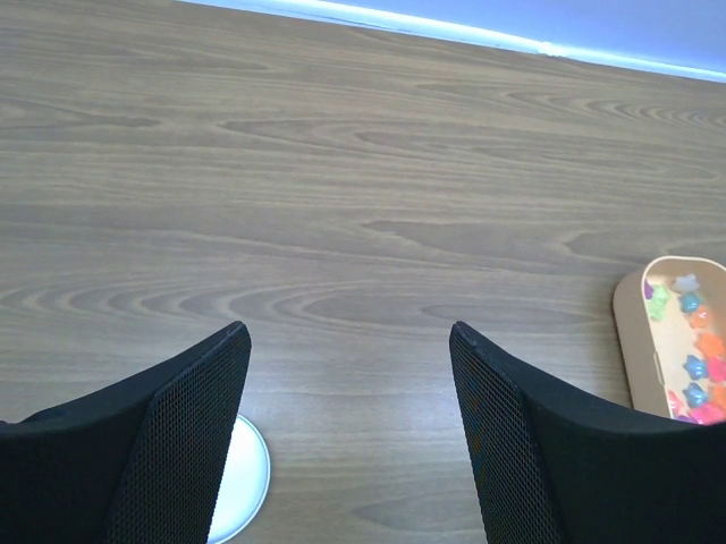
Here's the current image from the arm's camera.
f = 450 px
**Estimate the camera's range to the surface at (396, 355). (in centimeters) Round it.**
35 cm.

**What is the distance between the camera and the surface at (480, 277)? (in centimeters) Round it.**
38 cm.

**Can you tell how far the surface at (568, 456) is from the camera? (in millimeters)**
64 mm.

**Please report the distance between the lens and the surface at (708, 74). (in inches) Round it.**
21 in.

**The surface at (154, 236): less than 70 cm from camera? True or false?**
True.

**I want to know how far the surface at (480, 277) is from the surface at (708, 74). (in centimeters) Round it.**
43 cm.

